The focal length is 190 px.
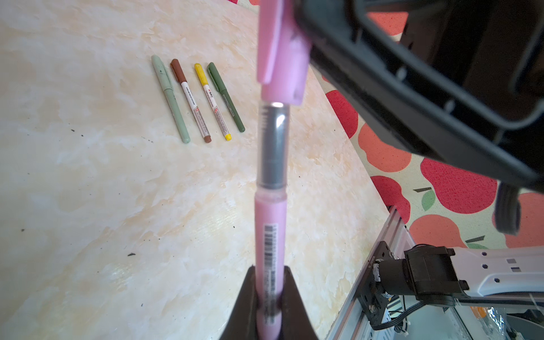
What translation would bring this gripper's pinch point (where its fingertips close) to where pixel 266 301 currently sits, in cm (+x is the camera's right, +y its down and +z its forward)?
(0.0, -0.3, -2.2)

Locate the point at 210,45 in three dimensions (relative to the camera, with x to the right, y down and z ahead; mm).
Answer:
(-118, -233, 393)

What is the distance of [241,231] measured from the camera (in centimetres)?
27.5

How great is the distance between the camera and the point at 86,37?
0.815ft

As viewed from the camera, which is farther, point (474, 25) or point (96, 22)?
point (96, 22)

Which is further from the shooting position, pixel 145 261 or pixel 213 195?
pixel 213 195

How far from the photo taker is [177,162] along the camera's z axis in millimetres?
257

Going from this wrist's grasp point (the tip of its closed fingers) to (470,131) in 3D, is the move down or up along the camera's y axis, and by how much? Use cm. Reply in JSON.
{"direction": "up", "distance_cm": 6.0}

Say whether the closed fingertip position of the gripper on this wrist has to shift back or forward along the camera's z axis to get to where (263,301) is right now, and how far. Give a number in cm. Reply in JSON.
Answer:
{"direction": "back", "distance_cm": 2.2}

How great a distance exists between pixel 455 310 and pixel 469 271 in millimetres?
520

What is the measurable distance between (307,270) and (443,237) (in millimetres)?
551

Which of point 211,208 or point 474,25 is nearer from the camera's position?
point 474,25

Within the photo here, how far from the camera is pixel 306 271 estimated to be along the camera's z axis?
0.32 meters

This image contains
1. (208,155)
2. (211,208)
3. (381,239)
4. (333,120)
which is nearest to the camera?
(211,208)

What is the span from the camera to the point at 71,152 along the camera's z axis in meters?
0.19

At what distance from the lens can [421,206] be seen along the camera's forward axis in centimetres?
60.9

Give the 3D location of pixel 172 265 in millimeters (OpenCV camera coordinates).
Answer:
(-104, 102, 209)

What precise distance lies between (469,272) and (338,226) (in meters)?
0.21

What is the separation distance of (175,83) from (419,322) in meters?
0.72

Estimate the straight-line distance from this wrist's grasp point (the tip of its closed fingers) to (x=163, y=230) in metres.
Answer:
0.17

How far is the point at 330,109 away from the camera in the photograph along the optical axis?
0.65 m

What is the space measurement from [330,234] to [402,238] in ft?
1.15

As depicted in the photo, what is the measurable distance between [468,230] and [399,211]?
0.17 metres

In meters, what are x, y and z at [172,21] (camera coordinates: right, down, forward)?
(-0.177, -0.252, 0.354)

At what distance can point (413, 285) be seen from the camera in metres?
0.35

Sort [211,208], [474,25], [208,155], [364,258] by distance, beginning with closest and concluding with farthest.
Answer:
[474,25], [211,208], [208,155], [364,258]

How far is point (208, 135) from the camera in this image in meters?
0.29
